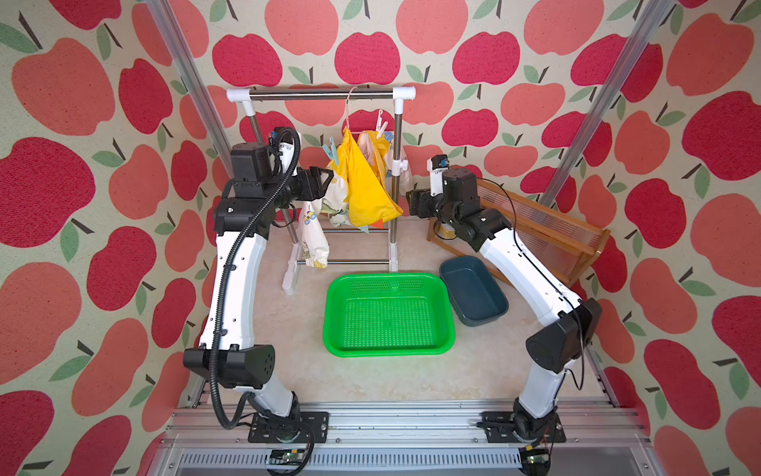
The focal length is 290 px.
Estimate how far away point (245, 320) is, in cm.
44.6
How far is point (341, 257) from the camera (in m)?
1.128
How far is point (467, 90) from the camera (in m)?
0.890
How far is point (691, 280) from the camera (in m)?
0.629
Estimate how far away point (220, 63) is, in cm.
81.2
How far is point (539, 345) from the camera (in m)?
0.508
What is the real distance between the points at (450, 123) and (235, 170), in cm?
73.2
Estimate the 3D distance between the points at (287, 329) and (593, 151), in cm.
114.7
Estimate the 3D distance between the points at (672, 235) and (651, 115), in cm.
31.1
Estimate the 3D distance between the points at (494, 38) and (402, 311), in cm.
83.5
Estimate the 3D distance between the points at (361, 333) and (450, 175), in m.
0.567
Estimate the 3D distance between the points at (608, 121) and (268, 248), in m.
1.224
